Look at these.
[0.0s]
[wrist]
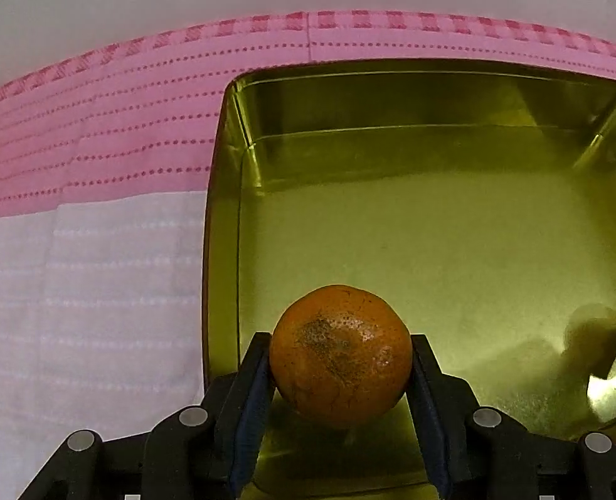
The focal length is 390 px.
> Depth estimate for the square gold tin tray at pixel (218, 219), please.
It's 0.138 metres away.
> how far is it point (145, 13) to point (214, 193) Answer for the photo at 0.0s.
Around 0.220 metres.
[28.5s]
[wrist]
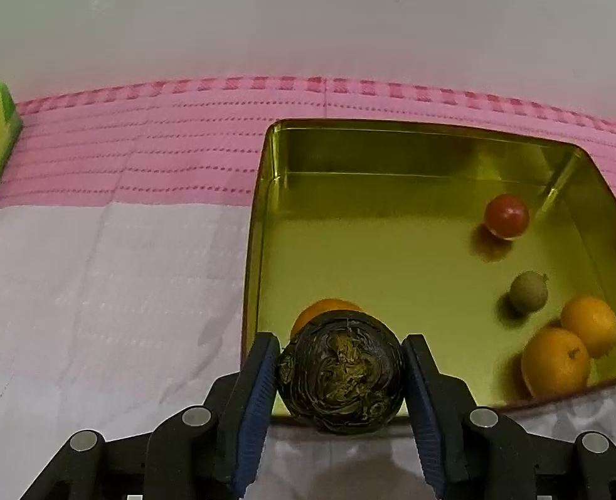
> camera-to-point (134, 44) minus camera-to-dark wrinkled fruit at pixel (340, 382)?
Something like 0.207 metres.
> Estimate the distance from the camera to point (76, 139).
0.299 metres, roughly.
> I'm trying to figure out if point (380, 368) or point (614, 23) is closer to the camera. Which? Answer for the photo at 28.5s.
Looks like point (380, 368).
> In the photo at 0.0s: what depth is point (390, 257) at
0.171 metres or so.
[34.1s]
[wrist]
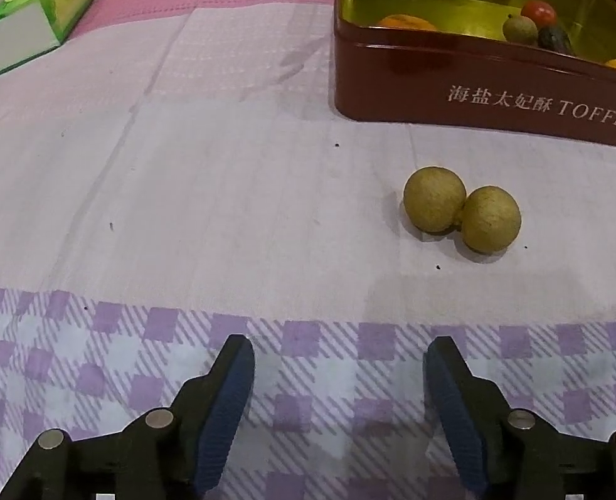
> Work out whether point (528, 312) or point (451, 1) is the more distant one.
Point (451, 1) sits farther back.
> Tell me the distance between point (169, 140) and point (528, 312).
0.181 metres
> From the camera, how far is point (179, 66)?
I'd estimate 0.219 metres.
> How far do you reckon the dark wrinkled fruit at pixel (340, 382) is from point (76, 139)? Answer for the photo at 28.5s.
About 0.328 metres.
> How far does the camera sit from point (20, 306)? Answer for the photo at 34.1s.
About 0.139 metres from the camera.
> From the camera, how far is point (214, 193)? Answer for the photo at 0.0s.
Maybe 0.132 metres.
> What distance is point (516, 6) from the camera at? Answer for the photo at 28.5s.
About 0.258 metres from the camera.
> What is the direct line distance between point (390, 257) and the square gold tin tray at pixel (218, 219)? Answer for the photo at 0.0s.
About 0.078 metres, straight-line.
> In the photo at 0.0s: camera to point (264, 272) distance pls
Estimated at 0.171 metres.
